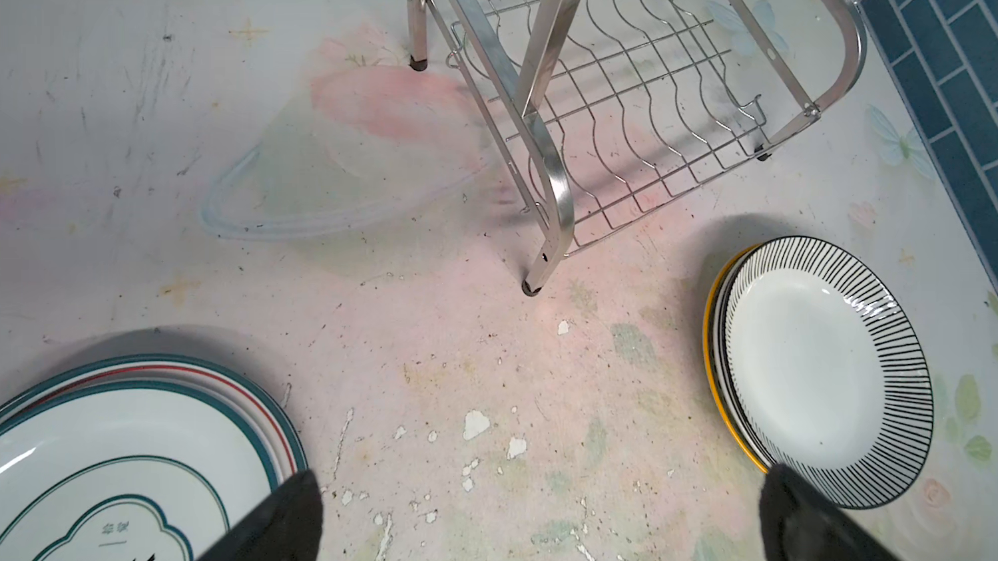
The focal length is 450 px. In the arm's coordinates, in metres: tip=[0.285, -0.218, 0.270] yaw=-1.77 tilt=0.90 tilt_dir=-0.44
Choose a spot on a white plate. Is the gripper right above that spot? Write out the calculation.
White plate: pixel (149, 458)
Spot straight below the gripper: (440, 435)
Error right in the picture ≈ -0.171 m
Error up in the picture ≈ -0.009 m
Picture right, in the arm's axes = (cos(yaw), sin(yaw)) = (cos(-1.77), sin(-1.77)) = (-0.198, -0.980)
Picture up, in the arm's axes = (-sin(yaw), cos(yaw)) = (0.980, -0.198)
Move = error right * picture right + error up * picture up = -0.171 * (-0.198, -0.980) + (-0.009) * (0.980, -0.198) = (0.025, 0.169) m
New position = tip + move = (0.285, -0.218) + (0.025, 0.169) = (0.310, -0.049) m
Length of the move = sqrt(0.025^2 + 0.169^2) = 0.171 m
Lined up (within 0.02 m)? 0.171 >= 0.02, so no
